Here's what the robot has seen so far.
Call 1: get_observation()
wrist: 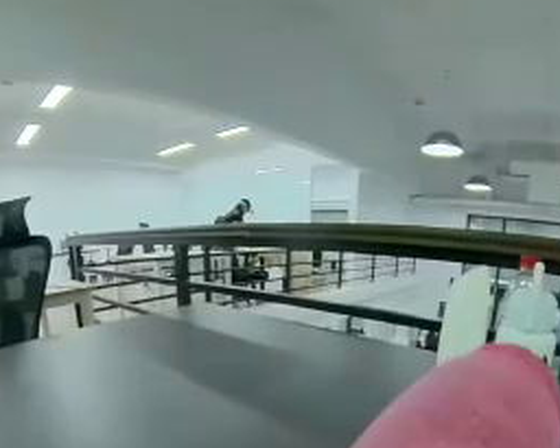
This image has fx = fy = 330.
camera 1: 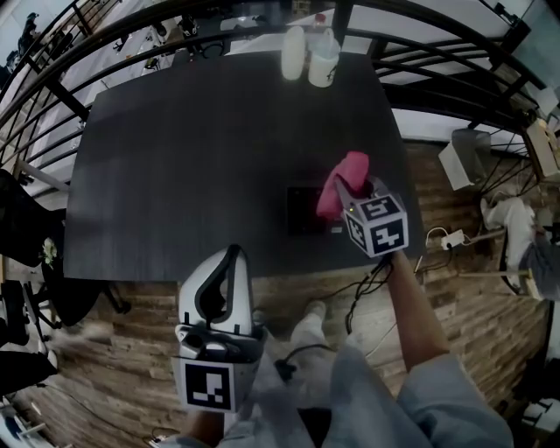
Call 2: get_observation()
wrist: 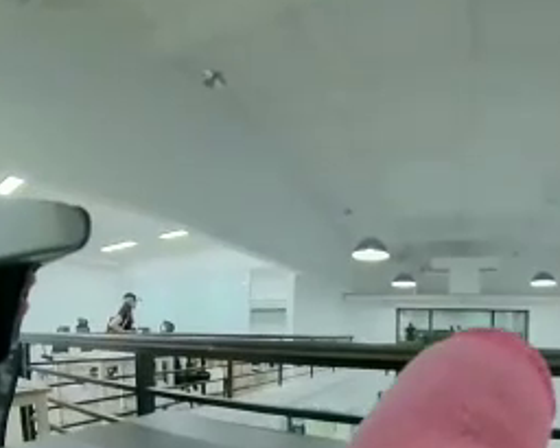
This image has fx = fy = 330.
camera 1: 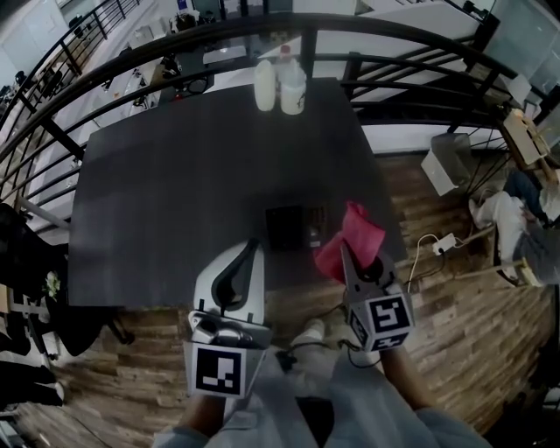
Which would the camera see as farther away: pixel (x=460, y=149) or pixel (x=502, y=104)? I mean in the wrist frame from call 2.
Of pixel (x=460, y=149) and pixel (x=502, y=104), the more remote from the camera is pixel (x=460, y=149).

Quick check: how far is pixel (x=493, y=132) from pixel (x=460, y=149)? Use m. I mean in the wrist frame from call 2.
The actual distance between pixel (x=493, y=132) and pixel (x=460, y=149) is close to 0.484 metres.

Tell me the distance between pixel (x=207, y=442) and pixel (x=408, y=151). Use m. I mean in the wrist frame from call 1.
The segment joining pixel (x=207, y=442) and pixel (x=408, y=151) has a length of 6.491 metres.

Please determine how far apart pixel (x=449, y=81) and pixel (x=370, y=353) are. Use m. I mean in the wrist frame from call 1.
The straight-line distance between pixel (x=449, y=81) and pixel (x=370, y=353) is 4.733 metres.

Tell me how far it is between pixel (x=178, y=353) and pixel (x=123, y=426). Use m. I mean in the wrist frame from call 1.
The distance separating pixel (x=178, y=353) and pixel (x=123, y=426) is roughly 0.277 metres.

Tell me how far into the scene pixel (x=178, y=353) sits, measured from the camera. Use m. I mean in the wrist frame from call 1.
The image puts pixel (x=178, y=353) at a depth of 0.642 metres.

